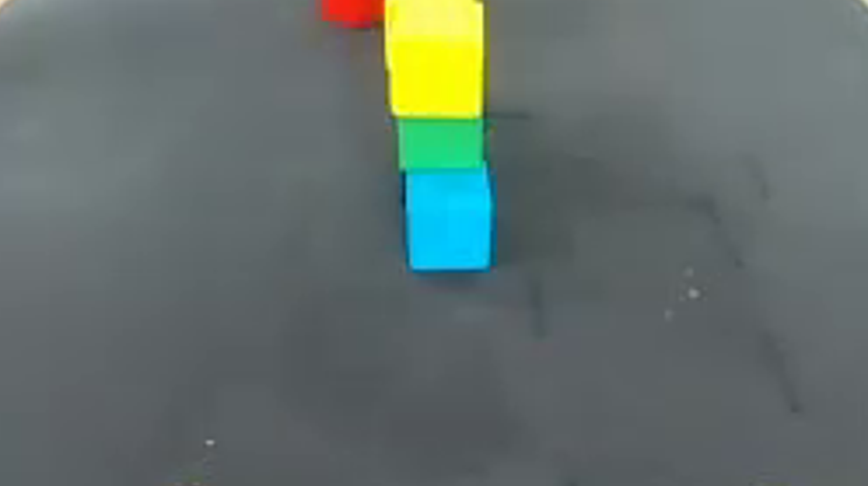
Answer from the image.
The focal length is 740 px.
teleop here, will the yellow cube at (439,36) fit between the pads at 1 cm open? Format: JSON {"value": false}
